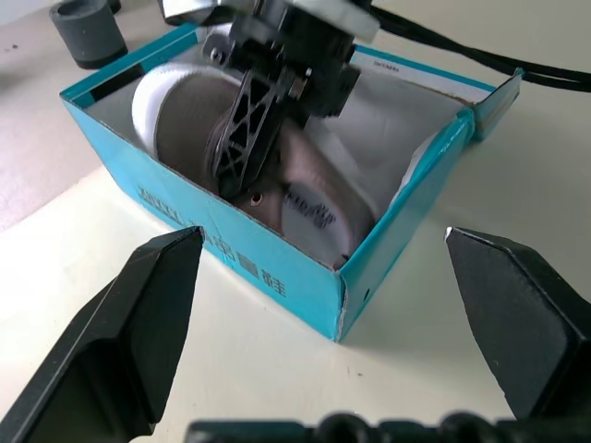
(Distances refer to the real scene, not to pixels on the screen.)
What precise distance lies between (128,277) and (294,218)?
10.8 centimetres

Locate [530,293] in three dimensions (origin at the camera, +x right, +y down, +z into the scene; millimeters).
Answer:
(44, 13, 68)

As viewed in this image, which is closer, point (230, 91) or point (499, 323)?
point (499, 323)

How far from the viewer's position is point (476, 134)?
0.25 meters

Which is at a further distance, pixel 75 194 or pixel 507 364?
pixel 75 194

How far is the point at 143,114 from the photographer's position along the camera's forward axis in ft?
0.59

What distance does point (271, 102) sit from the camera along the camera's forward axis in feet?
0.52

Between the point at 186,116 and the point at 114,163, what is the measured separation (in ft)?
0.20

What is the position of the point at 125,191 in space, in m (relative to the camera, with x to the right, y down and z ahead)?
(-0.113, -0.021, 0.241)

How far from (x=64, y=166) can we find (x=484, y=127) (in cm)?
29.5

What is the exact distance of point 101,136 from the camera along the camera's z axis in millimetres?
193

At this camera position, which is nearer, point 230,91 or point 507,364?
point 507,364

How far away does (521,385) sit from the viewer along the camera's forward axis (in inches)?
2.72

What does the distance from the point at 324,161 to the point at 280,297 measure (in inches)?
2.76

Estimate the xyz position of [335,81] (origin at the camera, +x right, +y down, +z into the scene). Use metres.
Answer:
(0.018, -0.061, 0.158)

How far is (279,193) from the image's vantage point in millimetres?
175

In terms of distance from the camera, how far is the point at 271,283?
17.6 centimetres

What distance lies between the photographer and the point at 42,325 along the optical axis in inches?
7.58

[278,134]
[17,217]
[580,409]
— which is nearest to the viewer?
[580,409]

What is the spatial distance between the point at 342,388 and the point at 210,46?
166mm

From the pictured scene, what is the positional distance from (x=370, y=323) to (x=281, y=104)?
11.6cm

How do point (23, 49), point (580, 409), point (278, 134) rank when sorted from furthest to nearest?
point (23, 49), point (278, 134), point (580, 409)

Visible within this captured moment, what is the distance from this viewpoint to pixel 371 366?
0.568ft
